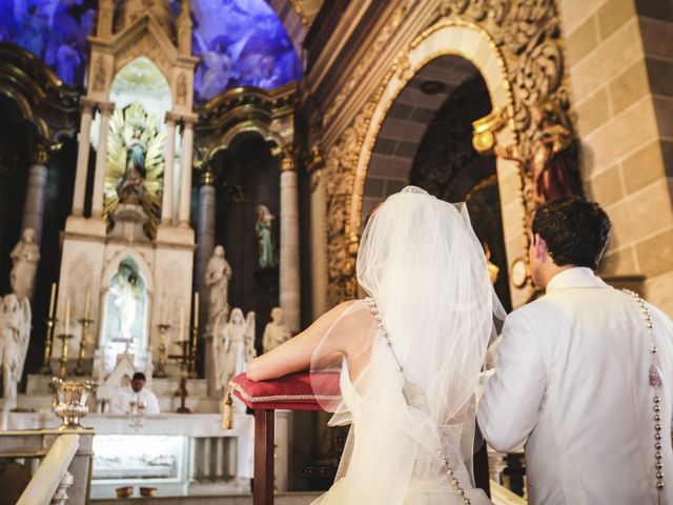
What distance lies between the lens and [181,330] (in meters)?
9.42

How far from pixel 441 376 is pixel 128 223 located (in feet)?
29.6

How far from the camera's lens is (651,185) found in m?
4.14

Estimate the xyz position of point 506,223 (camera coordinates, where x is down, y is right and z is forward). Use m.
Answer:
(-0.26, 1.53, 5.72)

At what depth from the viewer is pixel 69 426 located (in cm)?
437

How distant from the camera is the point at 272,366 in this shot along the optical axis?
2.11 m

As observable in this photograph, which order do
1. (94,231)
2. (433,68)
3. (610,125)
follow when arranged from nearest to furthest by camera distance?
(610,125), (433,68), (94,231)

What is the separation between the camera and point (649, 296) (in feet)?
13.2

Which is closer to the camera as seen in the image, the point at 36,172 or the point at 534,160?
the point at 534,160

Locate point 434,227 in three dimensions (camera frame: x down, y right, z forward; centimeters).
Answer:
(-9, 34, 218)

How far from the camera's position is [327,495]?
6.72 feet

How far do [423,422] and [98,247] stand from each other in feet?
28.9

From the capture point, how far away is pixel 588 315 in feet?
6.00

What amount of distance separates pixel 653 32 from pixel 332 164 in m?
6.64

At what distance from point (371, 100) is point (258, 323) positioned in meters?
4.83

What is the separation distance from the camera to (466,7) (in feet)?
22.6

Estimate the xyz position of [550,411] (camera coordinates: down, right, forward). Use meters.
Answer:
(0.45, 0.61, 1.79)

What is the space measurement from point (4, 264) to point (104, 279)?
2.68m

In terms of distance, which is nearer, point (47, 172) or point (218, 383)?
point (218, 383)

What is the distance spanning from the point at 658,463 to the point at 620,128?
3279 mm

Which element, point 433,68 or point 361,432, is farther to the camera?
point 433,68

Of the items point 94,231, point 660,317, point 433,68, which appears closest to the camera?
point 660,317

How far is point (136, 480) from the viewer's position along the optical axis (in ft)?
21.1
